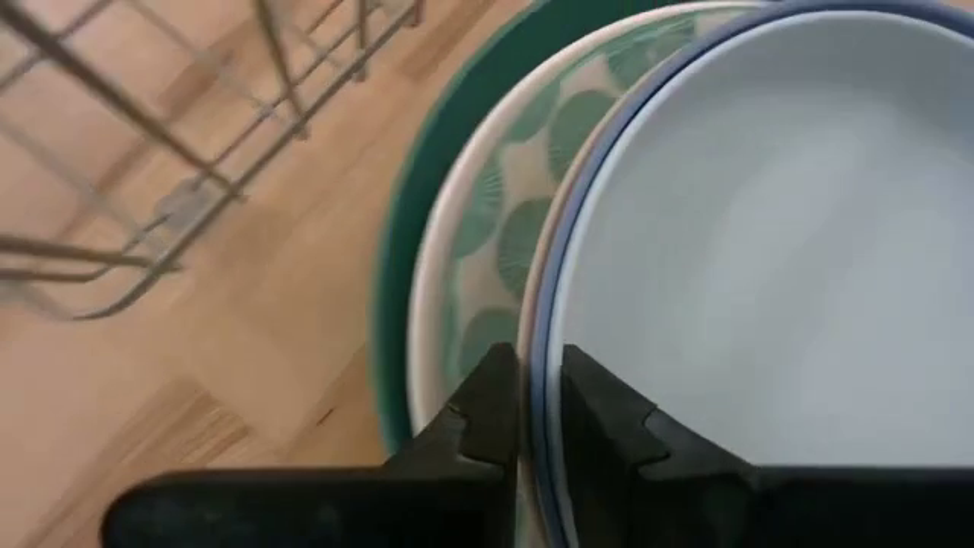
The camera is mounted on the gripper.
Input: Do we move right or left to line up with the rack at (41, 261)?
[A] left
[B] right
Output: [A] left
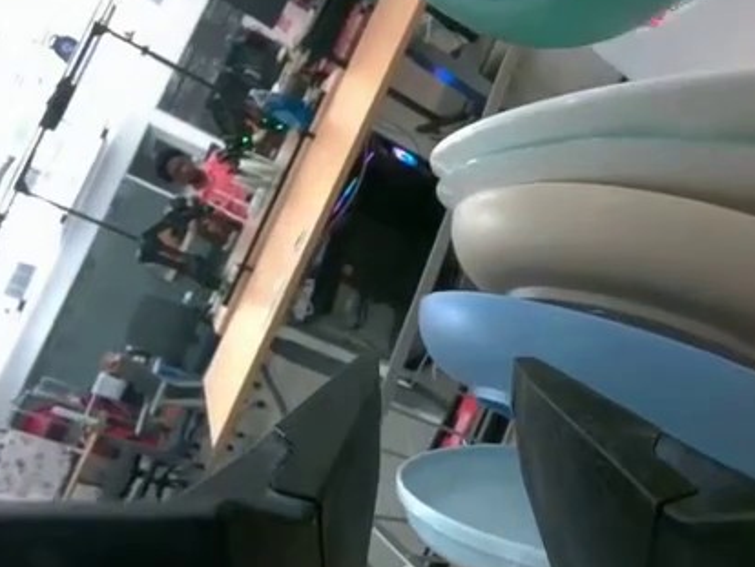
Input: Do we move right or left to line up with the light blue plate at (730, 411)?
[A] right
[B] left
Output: [A] right
